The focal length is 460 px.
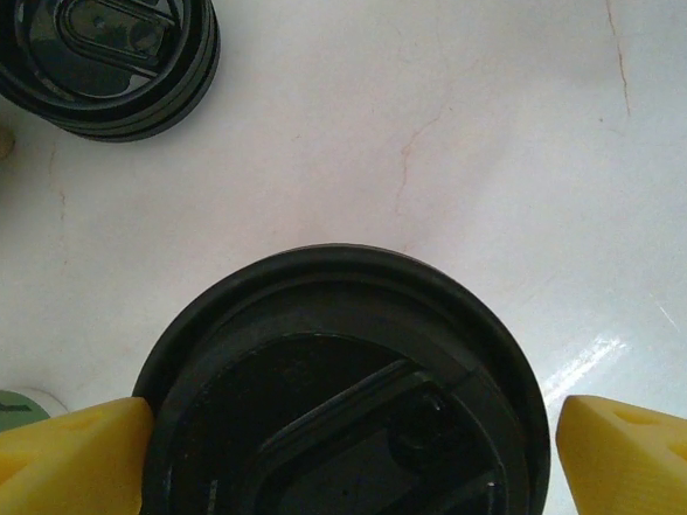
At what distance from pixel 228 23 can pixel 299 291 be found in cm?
17.5

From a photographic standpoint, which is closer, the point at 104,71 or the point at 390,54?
the point at 104,71

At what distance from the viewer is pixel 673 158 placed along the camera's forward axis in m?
0.203

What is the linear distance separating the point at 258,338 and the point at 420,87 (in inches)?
6.54

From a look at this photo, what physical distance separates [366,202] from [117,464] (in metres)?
0.151

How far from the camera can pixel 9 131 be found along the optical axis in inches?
8.56

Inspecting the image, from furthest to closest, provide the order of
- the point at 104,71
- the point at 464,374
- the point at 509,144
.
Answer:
1. the point at 509,144
2. the point at 104,71
3. the point at 464,374

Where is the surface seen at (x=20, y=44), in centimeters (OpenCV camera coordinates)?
(-12.7, -8.3, 17.8)

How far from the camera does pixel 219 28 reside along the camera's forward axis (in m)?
0.214

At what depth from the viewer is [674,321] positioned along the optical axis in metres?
0.203

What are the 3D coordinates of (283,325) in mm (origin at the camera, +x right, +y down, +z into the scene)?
(-10, 12, 81)

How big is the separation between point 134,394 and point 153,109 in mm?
122

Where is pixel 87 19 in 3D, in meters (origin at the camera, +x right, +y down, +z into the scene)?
(-0.105, -0.098, 0.186)

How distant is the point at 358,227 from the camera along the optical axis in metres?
0.210

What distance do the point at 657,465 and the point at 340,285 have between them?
0.191 feet

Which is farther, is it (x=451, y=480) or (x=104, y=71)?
(x=104, y=71)

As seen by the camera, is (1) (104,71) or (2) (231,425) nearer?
(2) (231,425)

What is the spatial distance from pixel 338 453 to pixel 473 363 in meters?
0.029

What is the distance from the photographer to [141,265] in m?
0.215

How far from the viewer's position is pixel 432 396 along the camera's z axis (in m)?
0.078

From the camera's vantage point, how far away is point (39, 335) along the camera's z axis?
217 mm

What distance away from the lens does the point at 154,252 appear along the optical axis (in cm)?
21.5

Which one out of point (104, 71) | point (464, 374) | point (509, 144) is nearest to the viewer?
point (464, 374)
